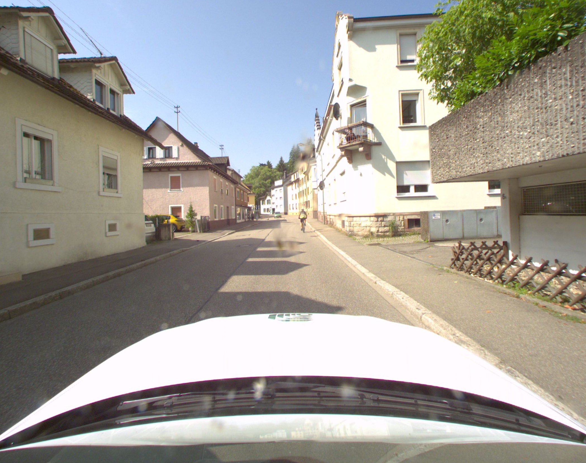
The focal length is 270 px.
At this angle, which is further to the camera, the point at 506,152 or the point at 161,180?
the point at 161,180

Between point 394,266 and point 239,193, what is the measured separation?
113ft

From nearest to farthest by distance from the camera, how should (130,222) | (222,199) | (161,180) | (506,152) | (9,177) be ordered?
(506,152) < (9,177) < (130,222) < (161,180) < (222,199)

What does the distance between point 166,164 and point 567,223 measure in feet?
80.1

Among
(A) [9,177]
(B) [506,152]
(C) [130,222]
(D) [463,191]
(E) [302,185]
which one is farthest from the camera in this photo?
(E) [302,185]

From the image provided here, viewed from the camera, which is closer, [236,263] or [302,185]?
[236,263]

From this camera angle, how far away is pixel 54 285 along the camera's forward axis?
20.3 ft

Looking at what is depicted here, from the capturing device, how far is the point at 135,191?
40.4 ft

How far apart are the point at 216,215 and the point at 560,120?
25233 millimetres

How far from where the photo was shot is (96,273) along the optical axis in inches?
292

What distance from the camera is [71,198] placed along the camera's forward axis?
8.63 m

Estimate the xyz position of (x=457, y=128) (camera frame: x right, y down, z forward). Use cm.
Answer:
(319, -198, 521)

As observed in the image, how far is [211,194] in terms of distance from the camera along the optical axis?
2418 centimetres

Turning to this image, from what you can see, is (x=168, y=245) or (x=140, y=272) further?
(x=168, y=245)

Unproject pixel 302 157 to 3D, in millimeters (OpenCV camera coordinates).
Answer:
(2132, -17673, 64477)

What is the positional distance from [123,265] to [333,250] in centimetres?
725

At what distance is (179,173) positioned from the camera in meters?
23.2

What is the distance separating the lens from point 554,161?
3.82 meters

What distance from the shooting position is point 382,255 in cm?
861

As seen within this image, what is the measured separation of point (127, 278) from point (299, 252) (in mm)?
5527

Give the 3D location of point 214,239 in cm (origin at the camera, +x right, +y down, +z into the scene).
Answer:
(-508, 46, 1746)

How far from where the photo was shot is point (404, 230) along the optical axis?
13.9 metres

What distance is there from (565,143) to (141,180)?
560 inches
